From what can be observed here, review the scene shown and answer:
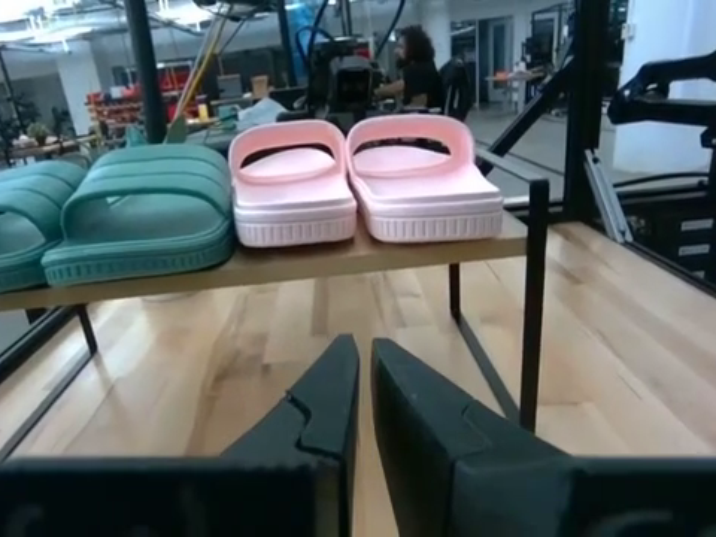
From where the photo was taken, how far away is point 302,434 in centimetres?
6.2

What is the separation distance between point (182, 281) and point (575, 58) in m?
0.663

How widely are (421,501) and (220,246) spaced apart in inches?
10.31

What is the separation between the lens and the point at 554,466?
0.128 feet

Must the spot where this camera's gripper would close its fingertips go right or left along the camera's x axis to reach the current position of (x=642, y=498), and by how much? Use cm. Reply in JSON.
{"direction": "right", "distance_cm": 2.0}

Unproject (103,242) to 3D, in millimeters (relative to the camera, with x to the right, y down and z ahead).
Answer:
(-161, -16, 292)

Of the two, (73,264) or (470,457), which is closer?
(470,457)

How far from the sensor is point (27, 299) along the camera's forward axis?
11.25 inches

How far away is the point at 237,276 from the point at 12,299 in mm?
141

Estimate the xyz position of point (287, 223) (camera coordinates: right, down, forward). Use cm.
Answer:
(-4.5, -2.8, 30.2)

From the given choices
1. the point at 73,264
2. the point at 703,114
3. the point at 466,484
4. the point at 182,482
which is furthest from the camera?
the point at 703,114

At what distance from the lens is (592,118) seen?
741mm

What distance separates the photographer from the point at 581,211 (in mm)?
783

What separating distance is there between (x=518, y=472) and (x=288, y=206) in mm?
269

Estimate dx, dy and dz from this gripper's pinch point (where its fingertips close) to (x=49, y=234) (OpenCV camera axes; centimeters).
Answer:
(-19.8, -4.2, 18.2)

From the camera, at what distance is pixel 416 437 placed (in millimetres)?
70

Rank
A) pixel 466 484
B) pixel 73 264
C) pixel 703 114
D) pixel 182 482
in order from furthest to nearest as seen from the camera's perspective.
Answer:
pixel 703 114, pixel 73 264, pixel 466 484, pixel 182 482

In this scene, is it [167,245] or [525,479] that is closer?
[525,479]

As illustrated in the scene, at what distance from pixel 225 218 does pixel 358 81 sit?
0.291 m

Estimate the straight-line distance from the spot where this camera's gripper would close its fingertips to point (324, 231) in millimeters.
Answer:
203

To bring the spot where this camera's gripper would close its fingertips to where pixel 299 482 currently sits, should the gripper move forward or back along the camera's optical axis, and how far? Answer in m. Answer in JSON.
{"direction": "back", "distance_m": 0.076}

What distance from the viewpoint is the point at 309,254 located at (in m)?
0.317

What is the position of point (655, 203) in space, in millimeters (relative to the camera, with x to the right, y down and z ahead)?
(465, -102, 796)

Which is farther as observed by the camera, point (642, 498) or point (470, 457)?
point (470, 457)

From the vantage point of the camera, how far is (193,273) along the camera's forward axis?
30.8 cm

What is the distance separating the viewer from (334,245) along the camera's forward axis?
323 millimetres

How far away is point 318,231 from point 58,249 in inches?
6.27
